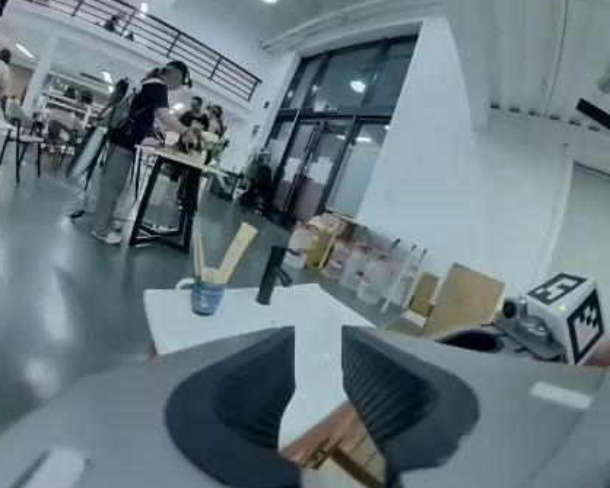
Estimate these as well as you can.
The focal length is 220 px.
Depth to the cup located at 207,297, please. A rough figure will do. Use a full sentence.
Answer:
The distance between the lens and the cup located at 207,297 is 0.5 m.
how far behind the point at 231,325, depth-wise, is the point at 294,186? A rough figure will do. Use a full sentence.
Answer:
The depth of the point at 294,186 exceeds that of the point at 231,325 by 4.1 m.
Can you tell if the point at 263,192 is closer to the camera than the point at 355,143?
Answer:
no
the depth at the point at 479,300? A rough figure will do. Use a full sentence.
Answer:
The distance from the camera to the point at 479,300 comes out to 1.9 m.
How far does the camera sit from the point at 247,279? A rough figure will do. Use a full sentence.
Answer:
From the viewpoint of this photo, the point at 247,279 is 1.9 m away.
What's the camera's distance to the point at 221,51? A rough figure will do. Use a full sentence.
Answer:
From where the picture was taken, the point at 221,51 is about 4.5 m away.
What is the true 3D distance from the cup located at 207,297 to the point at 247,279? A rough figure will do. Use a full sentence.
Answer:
The distance of the cup located at 207,297 from the point at 247,279 is about 1.4 m.
